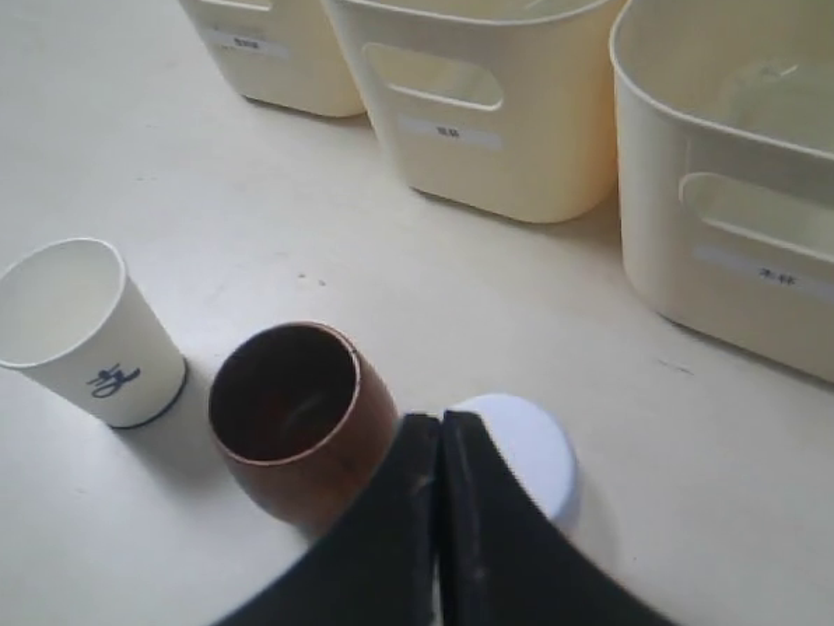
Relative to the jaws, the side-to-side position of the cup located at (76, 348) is six inches to the left.
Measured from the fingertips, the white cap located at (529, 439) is two inches away.
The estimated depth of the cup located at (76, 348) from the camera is twelve inches.
